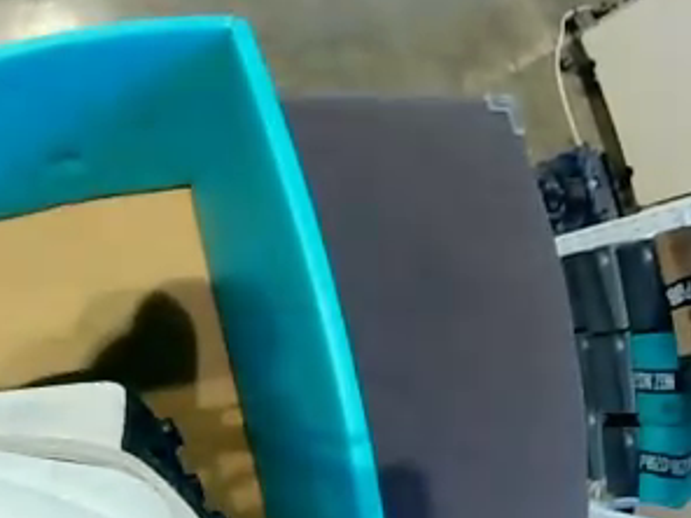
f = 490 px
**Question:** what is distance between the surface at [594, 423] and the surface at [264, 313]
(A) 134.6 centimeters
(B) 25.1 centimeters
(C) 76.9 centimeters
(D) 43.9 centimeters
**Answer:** A

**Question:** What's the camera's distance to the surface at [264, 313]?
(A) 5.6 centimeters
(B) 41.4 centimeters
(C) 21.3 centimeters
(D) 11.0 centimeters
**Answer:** C

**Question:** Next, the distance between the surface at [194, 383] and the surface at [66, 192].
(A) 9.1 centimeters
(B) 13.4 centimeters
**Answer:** B

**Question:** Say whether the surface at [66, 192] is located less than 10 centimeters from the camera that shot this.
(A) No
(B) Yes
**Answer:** A

